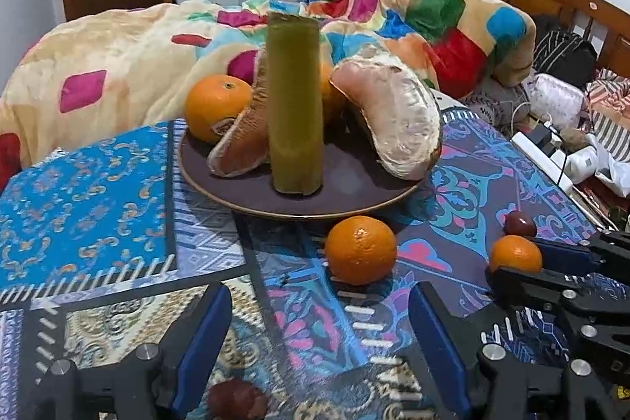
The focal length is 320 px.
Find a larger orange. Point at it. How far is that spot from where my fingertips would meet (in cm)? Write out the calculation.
Where the fingertips would meet: pixel (320, 289), depth: about 13.1 cm
Larger orange: pixel (362, 249), depth: about 15.1 cm
Ahead = object depth - fingertip depth = 15.1 - 13.1 = 2.0 cm
Right of the fingertips: about 2.0 cm
Down from the fingertips: about -1.4 cm
Straight-line distance = sqrt(ahead^2 + right^2 + down^2) = sqrt(2.0^2 + 2.0^2 + (-1.4)^2) = 3.2 cm
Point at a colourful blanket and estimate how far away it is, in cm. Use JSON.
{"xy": [424, 9], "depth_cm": 64.4}
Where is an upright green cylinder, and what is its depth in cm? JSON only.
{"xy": [294, 103], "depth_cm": 17.9}
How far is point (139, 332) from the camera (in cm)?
13.9
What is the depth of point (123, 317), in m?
0.144
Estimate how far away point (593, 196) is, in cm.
55.7
